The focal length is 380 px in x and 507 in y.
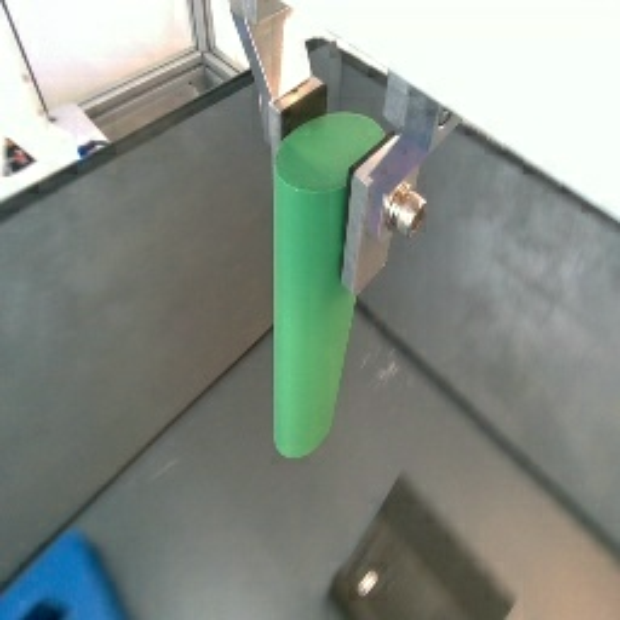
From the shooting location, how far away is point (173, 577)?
34.9cm

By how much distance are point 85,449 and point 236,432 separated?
0.487 ft

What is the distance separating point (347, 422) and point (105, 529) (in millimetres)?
260

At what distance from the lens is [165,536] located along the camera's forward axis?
0.365 metres

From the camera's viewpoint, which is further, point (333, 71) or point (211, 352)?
point (333, 71)

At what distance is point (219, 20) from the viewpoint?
0.865 meters

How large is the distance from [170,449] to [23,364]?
0.150 m

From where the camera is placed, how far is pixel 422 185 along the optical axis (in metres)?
0.473

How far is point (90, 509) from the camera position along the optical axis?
37.4cm

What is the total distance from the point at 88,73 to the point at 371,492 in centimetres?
90.7

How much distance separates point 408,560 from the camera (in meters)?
0.357

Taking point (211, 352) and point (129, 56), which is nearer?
point (211, 352)

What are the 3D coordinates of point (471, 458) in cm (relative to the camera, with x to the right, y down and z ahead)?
(18.5, 12.1, 41.4)

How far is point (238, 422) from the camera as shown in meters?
0.425

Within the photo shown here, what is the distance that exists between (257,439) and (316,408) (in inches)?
9.19

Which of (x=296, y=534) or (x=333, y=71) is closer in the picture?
(x=296, y=534)

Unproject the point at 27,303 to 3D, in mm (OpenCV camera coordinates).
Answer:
(-251, -6, 343)

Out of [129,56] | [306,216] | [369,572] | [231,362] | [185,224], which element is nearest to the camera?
[306,216]

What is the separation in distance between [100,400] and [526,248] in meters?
0.467

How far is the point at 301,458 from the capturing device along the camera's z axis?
1.338 feet

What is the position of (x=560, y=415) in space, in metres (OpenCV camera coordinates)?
(0.270, 0.081, 0.393)

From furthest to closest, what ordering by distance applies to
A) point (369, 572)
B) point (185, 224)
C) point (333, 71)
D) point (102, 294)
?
point (333, 71)
point (185, 224)
point (102, 294)
point (369, 572)

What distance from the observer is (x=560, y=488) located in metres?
0.390
